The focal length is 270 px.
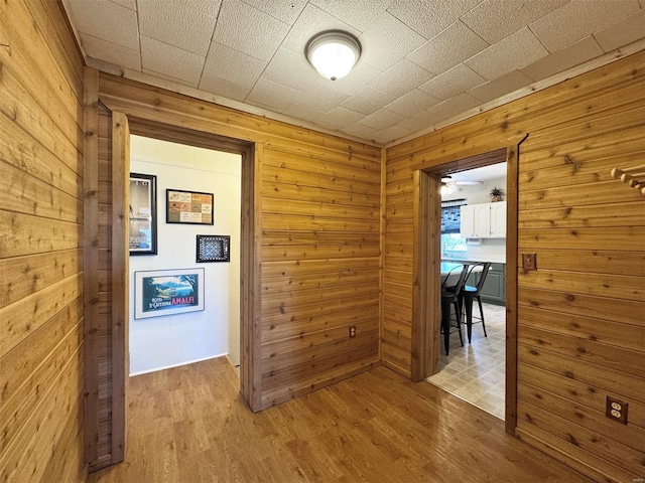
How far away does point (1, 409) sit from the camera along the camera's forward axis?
771mm

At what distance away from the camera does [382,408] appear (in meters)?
2.28

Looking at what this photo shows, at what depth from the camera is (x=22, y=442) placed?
90 centimetres

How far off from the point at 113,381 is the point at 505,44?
3.01 m

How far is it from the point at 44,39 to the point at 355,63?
56.4 inches

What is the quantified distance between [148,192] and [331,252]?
1.99 metres

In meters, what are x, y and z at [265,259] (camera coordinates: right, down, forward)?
(-0.47, 0.14, 2.25)

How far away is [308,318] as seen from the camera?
2496 mm

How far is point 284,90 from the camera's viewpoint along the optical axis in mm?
1966

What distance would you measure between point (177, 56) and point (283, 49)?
24.9 inches

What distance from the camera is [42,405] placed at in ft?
3.46

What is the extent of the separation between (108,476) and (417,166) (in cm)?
320

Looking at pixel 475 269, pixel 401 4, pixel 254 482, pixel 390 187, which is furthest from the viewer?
pixel 475 269

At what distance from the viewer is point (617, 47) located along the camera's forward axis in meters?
1.50

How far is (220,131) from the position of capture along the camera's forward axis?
205cm

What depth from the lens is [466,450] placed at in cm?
182

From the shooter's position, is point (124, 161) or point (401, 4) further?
point (124, 161)

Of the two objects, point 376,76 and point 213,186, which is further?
point 213,186

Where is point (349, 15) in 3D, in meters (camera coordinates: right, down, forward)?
(0.13, -1.08, 1.31)

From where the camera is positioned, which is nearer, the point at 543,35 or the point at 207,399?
the point at 543,35

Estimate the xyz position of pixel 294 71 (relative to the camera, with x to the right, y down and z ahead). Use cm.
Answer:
(-18, -109, 176)

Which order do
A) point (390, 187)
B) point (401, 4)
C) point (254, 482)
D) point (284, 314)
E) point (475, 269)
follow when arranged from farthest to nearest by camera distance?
point (475, 269) → point (390, 187) → point (284, 314) → point (254, 482) → point (401, 4)

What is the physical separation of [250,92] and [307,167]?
748mm
